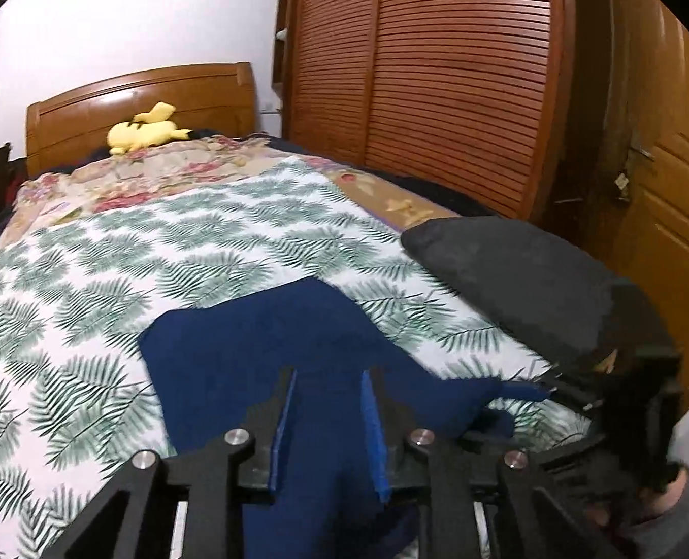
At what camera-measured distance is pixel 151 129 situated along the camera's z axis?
4.134 ft

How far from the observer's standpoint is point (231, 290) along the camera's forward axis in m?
0.45

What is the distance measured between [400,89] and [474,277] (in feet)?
2.58

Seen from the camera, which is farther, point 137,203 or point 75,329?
point 137,203

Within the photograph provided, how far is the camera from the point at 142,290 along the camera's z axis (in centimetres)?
43.6

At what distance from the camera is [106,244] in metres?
0.55

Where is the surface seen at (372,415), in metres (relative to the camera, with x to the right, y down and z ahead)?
(0.009, 0.044, 0.094)

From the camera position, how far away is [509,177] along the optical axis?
0.70 meters

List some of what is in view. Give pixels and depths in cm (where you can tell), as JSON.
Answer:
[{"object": "dark grey garment", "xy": [513, 274], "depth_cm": 40.4}, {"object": "fern-print sheet", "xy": [81, 315], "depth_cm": 36.4}, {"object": "floral cover", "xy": [158, 183], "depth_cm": 97.5}, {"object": "grey sleeve", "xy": [665, 543]}]

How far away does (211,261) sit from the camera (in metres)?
0.52

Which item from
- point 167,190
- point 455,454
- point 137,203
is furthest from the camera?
point 167,190

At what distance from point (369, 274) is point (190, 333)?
0.974ft

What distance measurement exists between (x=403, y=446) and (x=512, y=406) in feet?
0.92

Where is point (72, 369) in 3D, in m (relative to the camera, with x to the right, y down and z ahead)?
(-0.353, 0.111, 0.278)

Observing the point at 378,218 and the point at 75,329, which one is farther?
the point at 378,218

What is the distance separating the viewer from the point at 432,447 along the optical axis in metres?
0.07

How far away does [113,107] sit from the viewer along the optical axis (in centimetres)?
118.0

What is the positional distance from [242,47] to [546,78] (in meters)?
1.82
